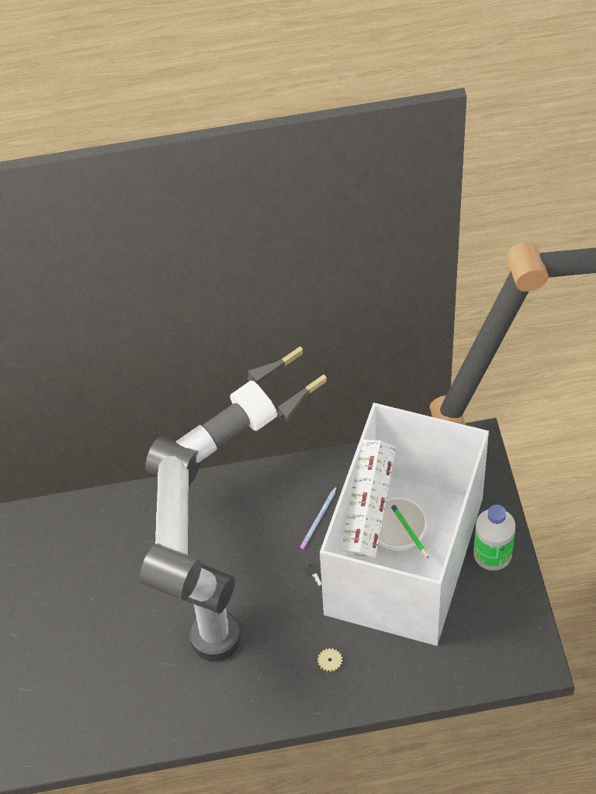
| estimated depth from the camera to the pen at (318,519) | 10 feet. |
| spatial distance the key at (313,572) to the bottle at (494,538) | 1 foot. |
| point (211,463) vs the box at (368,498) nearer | The box at (368,498). |
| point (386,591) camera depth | 9 feet. |
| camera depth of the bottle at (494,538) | 10 feet. |
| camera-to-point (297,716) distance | 9 feet. |
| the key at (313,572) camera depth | 10 feet. |
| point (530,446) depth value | 13 feet. |
